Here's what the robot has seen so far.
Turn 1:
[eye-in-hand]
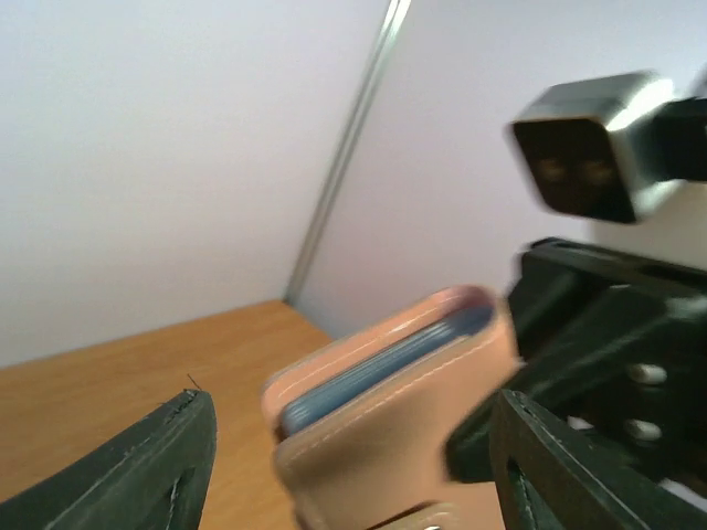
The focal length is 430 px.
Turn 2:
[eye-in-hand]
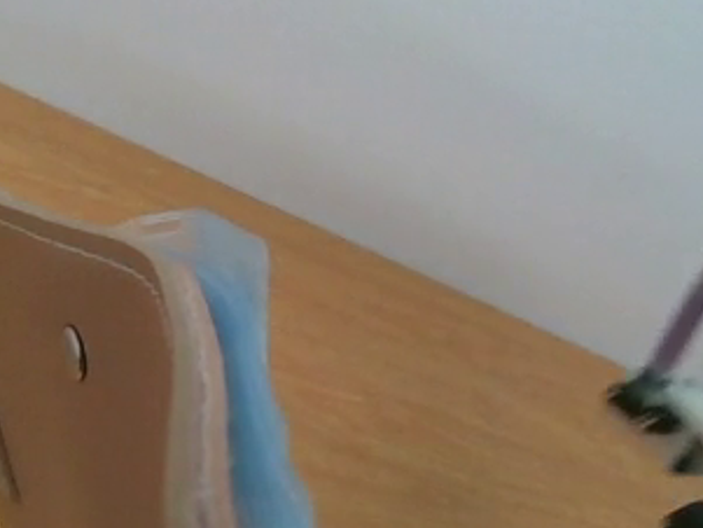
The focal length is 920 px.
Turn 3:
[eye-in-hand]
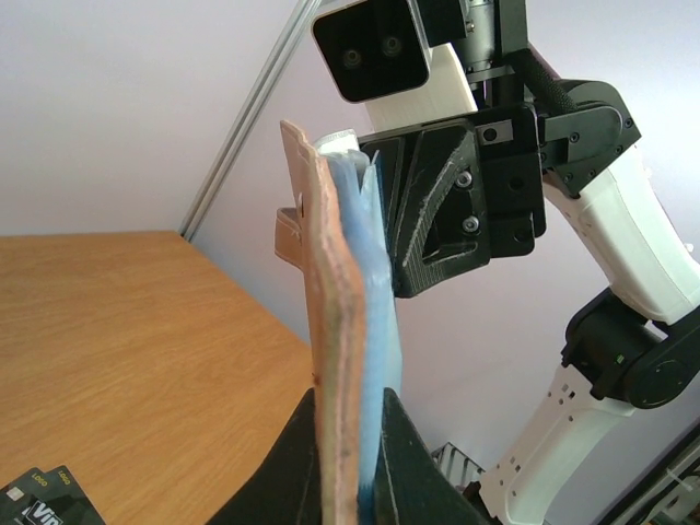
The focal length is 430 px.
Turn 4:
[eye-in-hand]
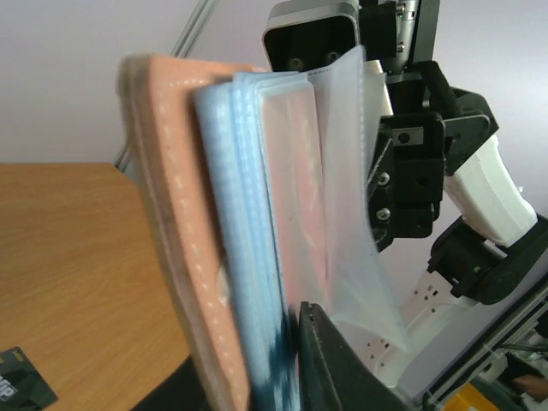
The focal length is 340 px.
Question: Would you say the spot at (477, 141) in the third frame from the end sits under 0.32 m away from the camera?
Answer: no

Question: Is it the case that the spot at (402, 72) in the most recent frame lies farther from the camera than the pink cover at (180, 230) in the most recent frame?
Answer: yes

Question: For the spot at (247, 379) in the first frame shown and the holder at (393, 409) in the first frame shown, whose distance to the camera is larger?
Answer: the spot at (247, 379) in the first frame shown

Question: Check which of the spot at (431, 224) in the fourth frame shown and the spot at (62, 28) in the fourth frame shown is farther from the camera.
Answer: I think the spot at (62, 28) in the fourth frame shown.

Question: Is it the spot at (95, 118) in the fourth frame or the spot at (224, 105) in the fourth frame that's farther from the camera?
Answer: It's the spot at (95, 118) in the fourth frame.

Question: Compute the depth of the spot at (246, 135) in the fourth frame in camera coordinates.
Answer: The spot at (246, 135) in the fourth frame sits about 0.070 m away.

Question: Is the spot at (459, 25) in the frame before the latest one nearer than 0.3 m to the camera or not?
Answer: yes

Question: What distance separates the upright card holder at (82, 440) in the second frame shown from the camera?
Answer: 0.123 m from the camera.

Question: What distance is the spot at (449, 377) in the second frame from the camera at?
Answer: It's 0.672 m away.

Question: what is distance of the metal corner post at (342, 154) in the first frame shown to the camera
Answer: It's roughly 0.916 m from the lens.

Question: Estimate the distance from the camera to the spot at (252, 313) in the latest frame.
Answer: 0.067 m, roughly.

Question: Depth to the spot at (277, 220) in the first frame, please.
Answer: That's 0.883 m.

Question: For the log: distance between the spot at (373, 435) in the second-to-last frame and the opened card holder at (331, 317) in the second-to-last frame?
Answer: My estimate is 0.021 m.

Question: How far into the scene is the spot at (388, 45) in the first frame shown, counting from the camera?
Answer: I'd say 0.847 m.

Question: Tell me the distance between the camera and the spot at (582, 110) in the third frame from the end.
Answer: It's 0.678 m away.

